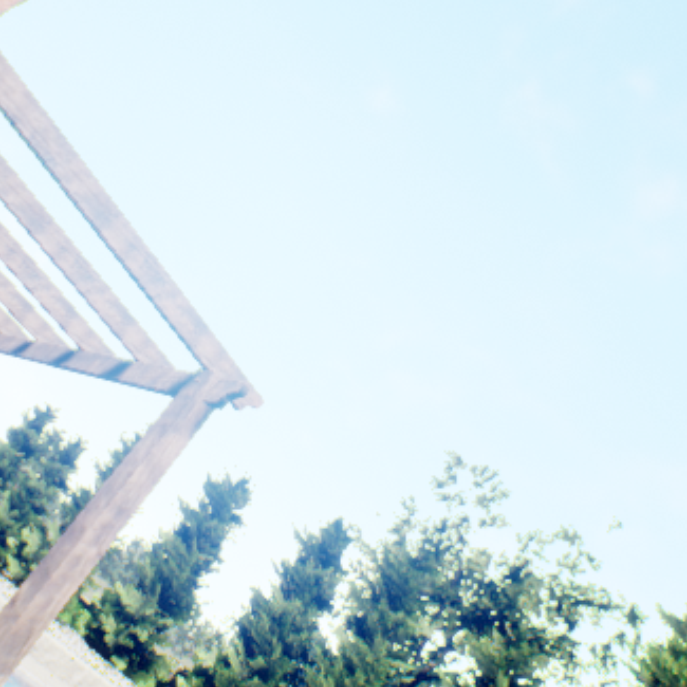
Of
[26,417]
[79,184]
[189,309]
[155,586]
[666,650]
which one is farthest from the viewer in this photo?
[26,417]

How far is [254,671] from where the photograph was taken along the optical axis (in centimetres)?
3183

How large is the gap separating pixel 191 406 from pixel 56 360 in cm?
191

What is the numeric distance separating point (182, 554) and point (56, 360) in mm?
32558

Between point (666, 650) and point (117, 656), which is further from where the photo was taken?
point (117, 656)

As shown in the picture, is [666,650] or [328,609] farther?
[328,609]

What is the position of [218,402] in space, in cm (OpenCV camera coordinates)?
(-72, 30, 374)

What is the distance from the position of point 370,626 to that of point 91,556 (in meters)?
28.4

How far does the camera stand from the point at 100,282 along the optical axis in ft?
13.6

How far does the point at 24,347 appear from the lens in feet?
18.2

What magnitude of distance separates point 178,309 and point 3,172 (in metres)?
1.30

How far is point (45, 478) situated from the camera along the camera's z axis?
47.0 meters

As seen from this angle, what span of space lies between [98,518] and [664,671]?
25.9m

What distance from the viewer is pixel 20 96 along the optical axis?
2.89 m

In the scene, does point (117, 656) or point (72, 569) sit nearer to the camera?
point (72, 569)

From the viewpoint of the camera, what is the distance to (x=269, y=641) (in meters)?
32.2

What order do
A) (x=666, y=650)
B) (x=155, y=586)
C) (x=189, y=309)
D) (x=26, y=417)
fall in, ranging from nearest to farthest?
1. (x=189, y=309)
2. (x=666, y=650)
3. (x=155, y=586)
4. (x=26, y=417)

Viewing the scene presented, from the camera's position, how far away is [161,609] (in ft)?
115

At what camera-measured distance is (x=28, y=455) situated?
53.4 meters

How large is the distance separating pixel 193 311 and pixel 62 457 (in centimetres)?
4911

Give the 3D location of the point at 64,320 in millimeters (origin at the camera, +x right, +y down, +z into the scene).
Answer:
(-2087, -197, 4810)

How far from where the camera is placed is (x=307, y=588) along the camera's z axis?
109ft

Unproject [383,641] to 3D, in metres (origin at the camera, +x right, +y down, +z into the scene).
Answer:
(1.32, 11.98, 30.32)
